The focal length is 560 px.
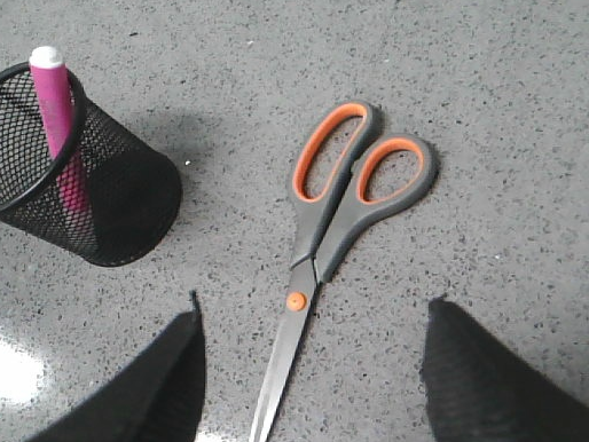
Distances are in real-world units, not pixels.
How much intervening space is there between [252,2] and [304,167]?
0.500 feet

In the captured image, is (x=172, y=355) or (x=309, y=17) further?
(x=309, y=17)

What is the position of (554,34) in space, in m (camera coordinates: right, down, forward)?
(0.144, -0.103, 0.304)

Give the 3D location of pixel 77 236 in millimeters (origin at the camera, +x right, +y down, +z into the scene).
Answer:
(-118, 8, 312)

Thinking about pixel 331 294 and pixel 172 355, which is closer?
pixel 172 355

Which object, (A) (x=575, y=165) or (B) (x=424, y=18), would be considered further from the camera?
(B) (x=424, y=18)

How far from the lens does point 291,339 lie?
29.0cm

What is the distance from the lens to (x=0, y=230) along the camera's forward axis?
1.314ft

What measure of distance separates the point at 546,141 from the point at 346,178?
0.105 meters

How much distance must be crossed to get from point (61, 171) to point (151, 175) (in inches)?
3.09

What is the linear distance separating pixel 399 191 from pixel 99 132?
159 millimetres

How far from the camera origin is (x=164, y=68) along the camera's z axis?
405mm

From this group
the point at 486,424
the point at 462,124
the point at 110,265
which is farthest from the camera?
the point at 110,265

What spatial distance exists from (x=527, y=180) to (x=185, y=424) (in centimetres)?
23.4

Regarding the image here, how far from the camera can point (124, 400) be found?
8.2cm

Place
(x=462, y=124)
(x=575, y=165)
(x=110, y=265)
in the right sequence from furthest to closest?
(x=110, y=265) → (x=462, y=124) → (x=575, y=165)

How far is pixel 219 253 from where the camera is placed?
33.0cm

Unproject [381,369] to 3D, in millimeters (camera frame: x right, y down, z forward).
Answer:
(42, 71, 272)

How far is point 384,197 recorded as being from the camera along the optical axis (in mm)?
303

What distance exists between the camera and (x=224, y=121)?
0.366 metres

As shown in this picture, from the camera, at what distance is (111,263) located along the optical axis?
351 mm

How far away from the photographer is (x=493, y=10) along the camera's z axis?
0.324 m

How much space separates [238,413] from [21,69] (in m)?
0.214
